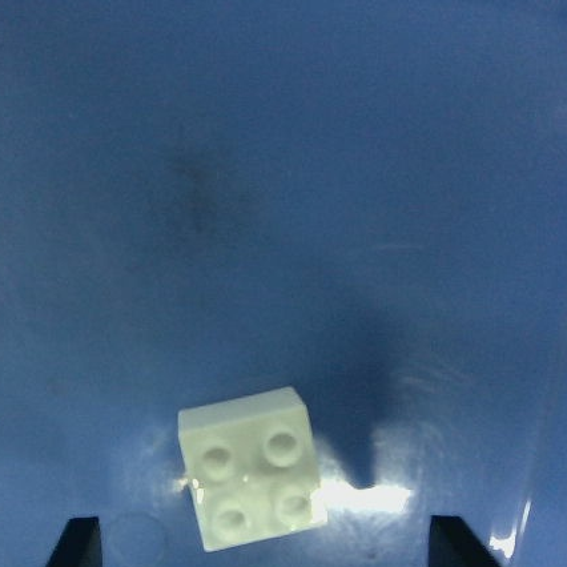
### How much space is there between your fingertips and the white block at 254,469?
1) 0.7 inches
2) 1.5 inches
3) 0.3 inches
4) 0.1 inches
1

